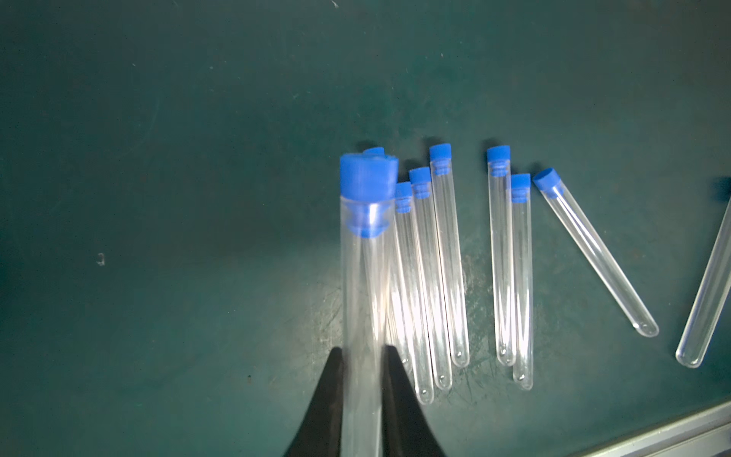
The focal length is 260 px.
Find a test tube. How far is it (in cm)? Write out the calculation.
Pixel: (559, 198)
Opposite edges: (541, 171), (651, 337)
Size in the image = √((651 - 541)² + (337 - 171)²) = 199 px
Real size ≈ 16.6 cm
Distance from the camera = focal length · real size / size in the image = 260 · 16.6 / 199 = 21.7 cm
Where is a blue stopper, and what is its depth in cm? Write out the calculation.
Pixel: (420, 175)
Opposite edges: (419, 168), (423, 198)
Size in the image = √((423 - 419)² + (198 - 168)²) = 30 px
Real size ≈ 2.1 cm
Distance from the camera = focal length · real size / size in the image = 260 · 2.1 / 30 = 18.2 cm
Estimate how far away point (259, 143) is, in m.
0.179
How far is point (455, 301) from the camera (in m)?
0.195
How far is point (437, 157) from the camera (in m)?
0.187
